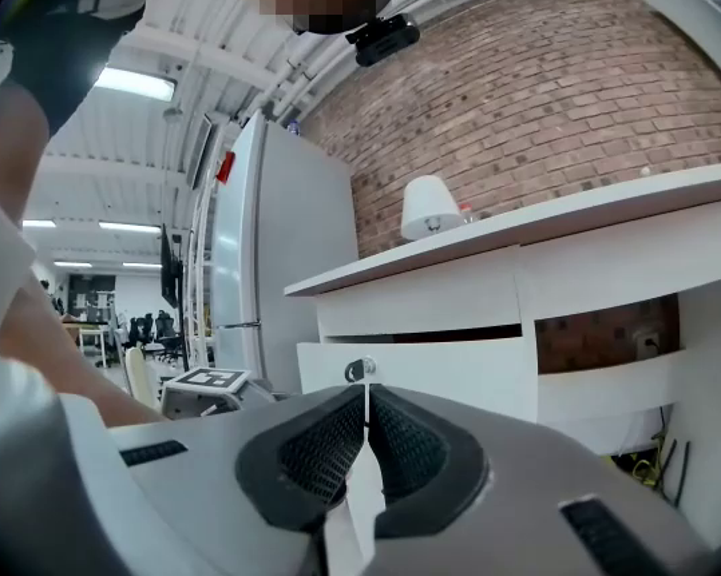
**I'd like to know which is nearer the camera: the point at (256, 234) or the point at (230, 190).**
The point at (256, 234).

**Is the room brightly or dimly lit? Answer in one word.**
Brightly

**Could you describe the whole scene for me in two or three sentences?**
A gripper with dark, textured fingers points towards a white desk with a slightly open drawer, set in front of a brick wall. A tall silver-grey fridge stands beside the desk, and part of a person is visible at the left. Behind them, a large workspace with chairs and tables stretches away under a white ceiling.

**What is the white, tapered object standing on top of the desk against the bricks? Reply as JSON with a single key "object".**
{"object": "table lamp"}

